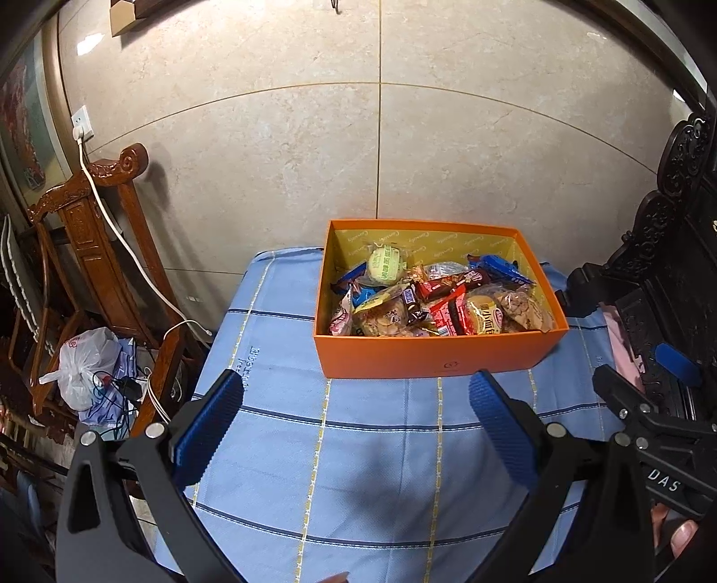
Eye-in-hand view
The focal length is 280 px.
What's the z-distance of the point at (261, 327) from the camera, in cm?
43.5
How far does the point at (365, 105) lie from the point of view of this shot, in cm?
31.1
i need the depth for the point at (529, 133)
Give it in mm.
290
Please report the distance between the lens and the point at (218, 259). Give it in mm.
591
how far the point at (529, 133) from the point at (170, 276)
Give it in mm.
895
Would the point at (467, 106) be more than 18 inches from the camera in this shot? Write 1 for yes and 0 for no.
0
